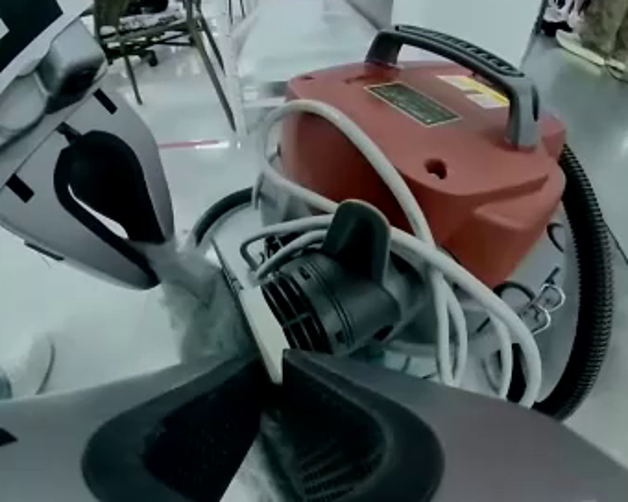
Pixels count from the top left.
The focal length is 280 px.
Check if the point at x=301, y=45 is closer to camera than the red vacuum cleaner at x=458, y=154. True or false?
false

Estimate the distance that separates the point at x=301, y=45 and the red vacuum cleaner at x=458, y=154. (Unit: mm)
approx. 1130 mm

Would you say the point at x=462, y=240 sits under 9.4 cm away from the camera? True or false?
false

